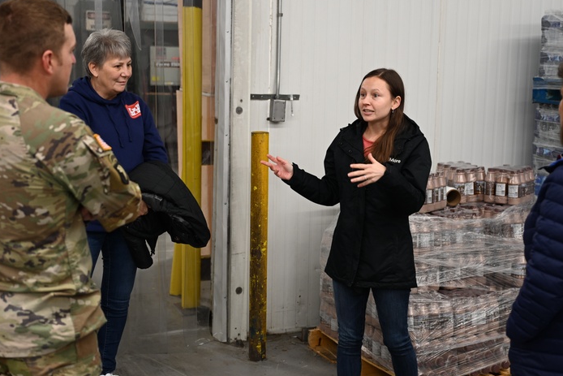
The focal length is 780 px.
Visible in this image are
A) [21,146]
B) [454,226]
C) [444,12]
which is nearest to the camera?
[21,146]

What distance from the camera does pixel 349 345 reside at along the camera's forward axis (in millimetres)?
3647

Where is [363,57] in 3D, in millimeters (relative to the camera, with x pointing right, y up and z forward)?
(532, 851, 5056)

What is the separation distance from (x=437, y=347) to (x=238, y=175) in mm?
1577

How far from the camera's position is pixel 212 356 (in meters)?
4.73

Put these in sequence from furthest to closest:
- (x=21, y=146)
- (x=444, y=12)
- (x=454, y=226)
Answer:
(x=444, y=12) > (x=454, y=226) > (x=21, y=146)

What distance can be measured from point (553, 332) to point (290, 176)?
161cm

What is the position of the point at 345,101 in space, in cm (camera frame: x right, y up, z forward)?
(42, 56, 505)

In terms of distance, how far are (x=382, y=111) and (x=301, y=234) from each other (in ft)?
5.60

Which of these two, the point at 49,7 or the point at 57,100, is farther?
the point at 57,100

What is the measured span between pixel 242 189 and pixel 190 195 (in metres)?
1.01

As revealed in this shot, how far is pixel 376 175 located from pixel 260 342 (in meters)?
1.79

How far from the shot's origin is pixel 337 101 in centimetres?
503

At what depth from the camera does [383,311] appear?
141 inches

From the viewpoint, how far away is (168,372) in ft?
14.7

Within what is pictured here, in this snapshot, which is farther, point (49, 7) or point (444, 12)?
point (444, 12)

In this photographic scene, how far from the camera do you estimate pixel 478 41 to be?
5.43 meters

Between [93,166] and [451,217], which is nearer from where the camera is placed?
[93,166]

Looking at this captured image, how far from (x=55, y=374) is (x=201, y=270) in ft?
9.01

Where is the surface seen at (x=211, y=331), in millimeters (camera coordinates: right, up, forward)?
(-452, -927, 5040)

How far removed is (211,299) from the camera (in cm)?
502

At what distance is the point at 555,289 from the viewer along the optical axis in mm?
2313

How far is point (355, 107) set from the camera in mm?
3575
